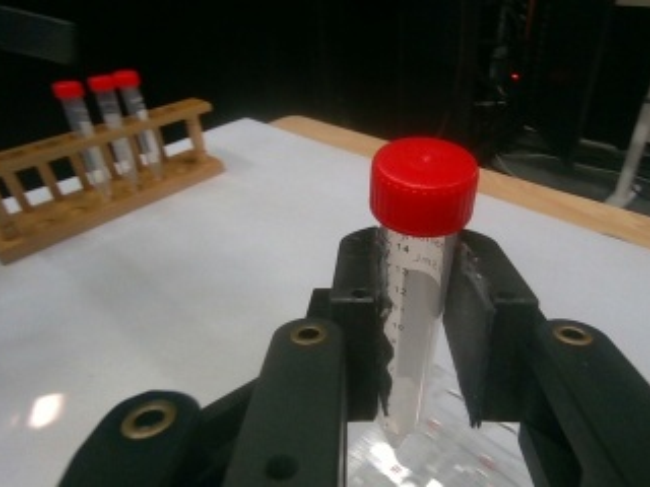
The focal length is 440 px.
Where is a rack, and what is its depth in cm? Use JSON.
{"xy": [17, 232], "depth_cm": 40.4}
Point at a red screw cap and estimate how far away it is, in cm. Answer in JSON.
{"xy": [124, 76], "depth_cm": 42.1}
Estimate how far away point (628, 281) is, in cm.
35.4
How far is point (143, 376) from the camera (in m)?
0.288
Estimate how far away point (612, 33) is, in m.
1.718
